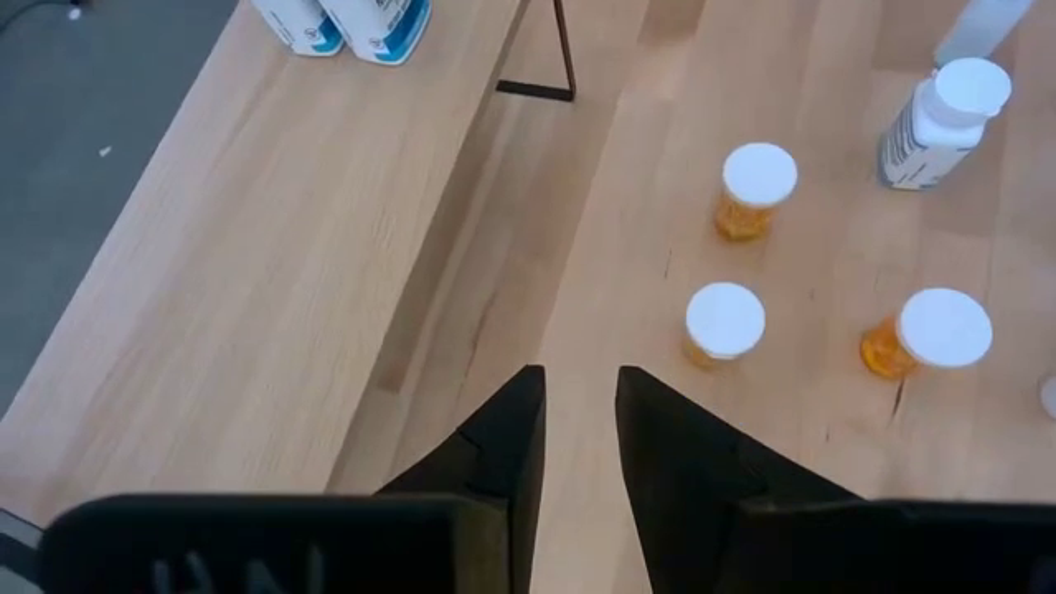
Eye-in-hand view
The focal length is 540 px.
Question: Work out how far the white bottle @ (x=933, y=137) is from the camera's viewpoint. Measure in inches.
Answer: About 13.2 inches

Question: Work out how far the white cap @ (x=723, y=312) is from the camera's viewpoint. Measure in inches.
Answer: About 12.6 inches

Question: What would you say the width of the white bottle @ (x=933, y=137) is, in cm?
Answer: About 4.7 centimetres

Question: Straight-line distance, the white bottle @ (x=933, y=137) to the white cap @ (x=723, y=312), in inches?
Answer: About 7.0 inches

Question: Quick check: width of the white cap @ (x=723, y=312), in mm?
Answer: About 46 millimetres

